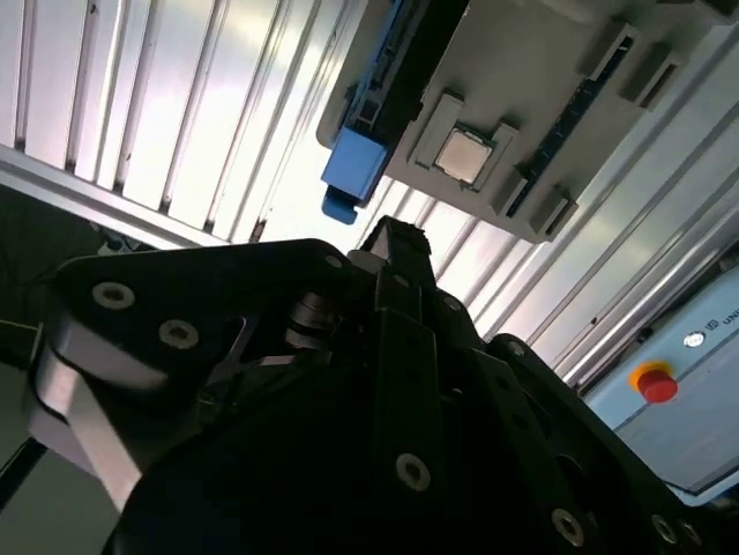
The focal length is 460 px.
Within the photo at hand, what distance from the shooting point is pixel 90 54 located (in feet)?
1.09

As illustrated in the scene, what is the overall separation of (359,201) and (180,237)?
0.851 feet

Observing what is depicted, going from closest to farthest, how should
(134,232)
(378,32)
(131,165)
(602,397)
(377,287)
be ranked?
1. (377,287)
2. (378,32)
3. (131,165)
4. (134,232)
5. (602,397)

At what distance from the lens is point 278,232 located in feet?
1.32

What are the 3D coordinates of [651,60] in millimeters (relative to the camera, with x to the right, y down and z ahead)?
(188, -142, 299)

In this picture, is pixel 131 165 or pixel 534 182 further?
pixel 131 165

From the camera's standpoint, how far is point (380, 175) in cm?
20.5

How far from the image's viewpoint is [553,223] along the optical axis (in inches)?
13.93

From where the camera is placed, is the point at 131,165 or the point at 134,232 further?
the point at 134,232

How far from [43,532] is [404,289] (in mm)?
1850

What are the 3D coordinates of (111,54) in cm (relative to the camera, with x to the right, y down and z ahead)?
(-18.7, -16.1, 33.2)

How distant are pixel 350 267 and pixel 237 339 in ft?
0.11

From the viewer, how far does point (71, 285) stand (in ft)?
0.23

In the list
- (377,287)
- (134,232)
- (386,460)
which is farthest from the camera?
(134,232)

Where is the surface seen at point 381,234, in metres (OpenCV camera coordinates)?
(0.005, -0.014, 0.157)

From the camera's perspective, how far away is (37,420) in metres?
0.08

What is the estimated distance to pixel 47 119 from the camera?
35.7cm

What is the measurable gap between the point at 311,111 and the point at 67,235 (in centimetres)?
132.4

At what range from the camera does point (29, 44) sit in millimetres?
332

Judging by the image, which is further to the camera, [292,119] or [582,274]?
[582,274]

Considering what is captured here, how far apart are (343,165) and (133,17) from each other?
234 millimetres

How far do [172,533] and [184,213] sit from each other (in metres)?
0.38

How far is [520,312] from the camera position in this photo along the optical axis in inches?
17.06
